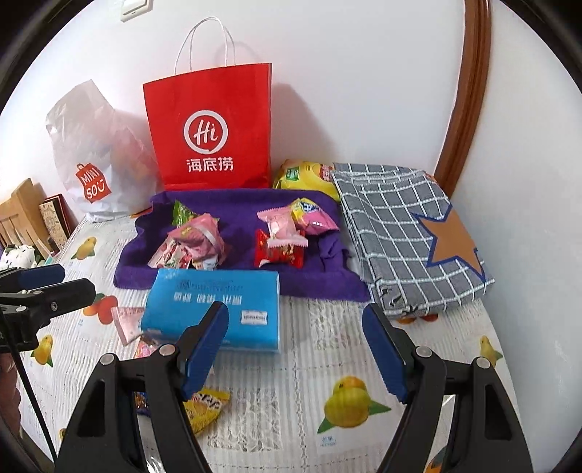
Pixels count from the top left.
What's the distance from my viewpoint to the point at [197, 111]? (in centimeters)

about 30 centimeters

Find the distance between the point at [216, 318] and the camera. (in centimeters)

about 10 centimeters

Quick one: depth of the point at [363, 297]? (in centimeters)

about 30 centimeters

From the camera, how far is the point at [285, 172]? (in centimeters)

about 44 centimeters

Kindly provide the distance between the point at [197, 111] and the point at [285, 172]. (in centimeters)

about 21 centimeters

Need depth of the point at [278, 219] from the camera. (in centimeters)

about 29 centimeters

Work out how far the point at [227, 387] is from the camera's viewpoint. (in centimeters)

about 21 centimeters

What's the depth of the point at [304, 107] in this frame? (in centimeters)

about 42 centimeters

